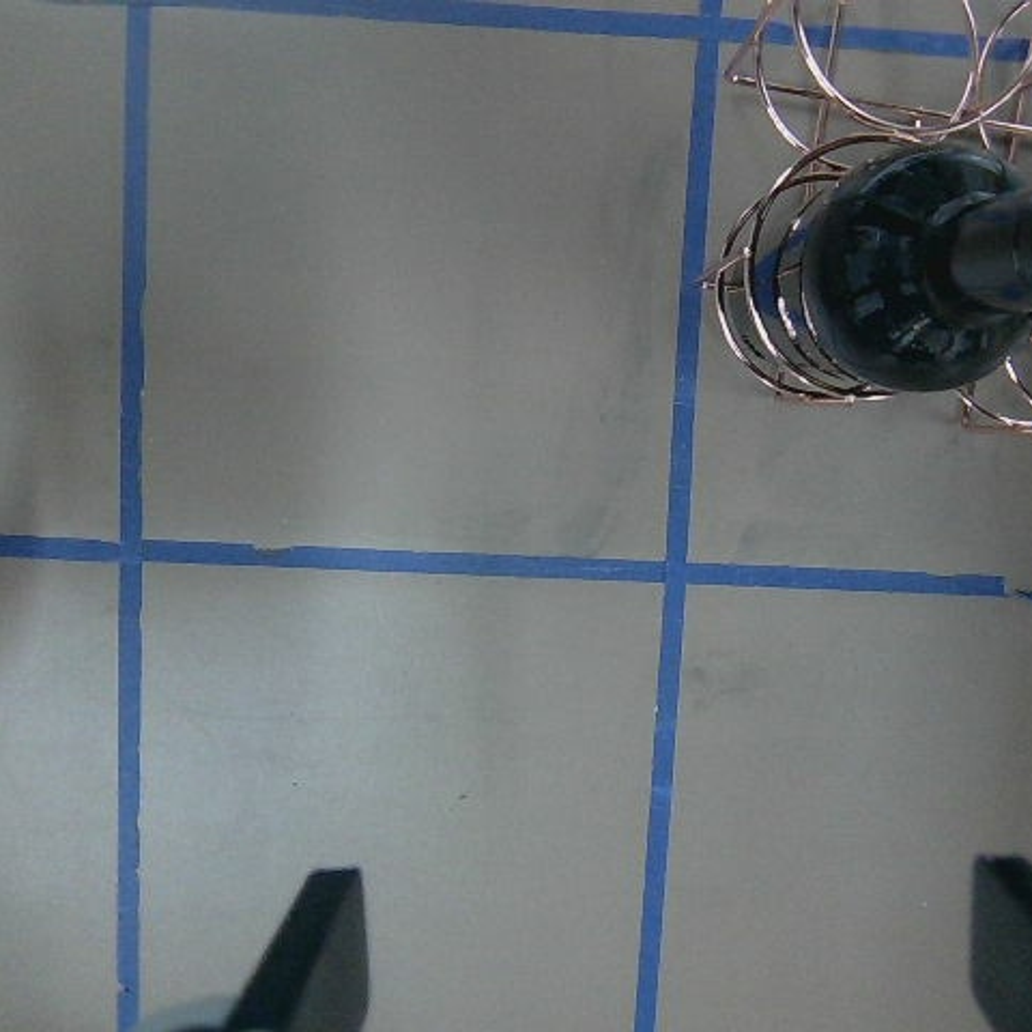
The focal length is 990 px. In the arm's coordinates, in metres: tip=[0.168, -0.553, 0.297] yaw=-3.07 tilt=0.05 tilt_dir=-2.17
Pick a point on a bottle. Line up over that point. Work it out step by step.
Bottle: at (938, 263)
Going straight down, the gripper lands at: (594, 612)
Gap right in the image ~ 0.083 m
Gap up in the image ~ 0.116 m
Image right, in the arm's axes = (cos(yaw), sin(yaw)) = (cos(-3.07), sin(-3.07)) = (-0.997, -0.072)
Image up, in the arm's axes = (-sin(yaw), cos(yaw)) = (0.072, -0.997)
Move = gap right * image right + gap up * image up = 0.083 * (-0.997, -0.072) + 0.116 * (0.072, -0.997) = (-0.074, -0.122) m
New position = tip + move = (0.168, -0.553) + (-0.074, -0.122) = (0.094, -0.675) m
Length of the move = sqrt((-0.074)**2 + (-0.122)**2) = 0.143 m
Lined up before moving (within 0.02 m)? 0.143 >= 0.02, so no
